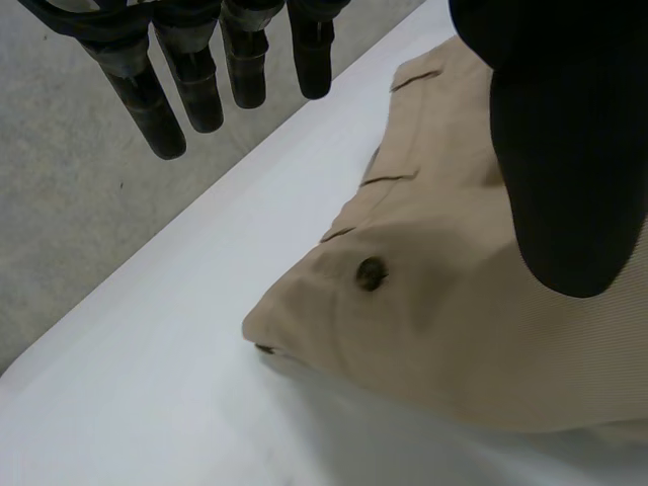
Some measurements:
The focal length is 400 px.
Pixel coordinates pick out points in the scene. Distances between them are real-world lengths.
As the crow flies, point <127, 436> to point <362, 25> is 81 centimeters.
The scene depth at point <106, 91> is 63 centimeters.
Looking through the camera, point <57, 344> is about 56 centimeters away.
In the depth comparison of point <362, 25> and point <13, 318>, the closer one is point <13, 318>.
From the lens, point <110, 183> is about 66 centimeters away.
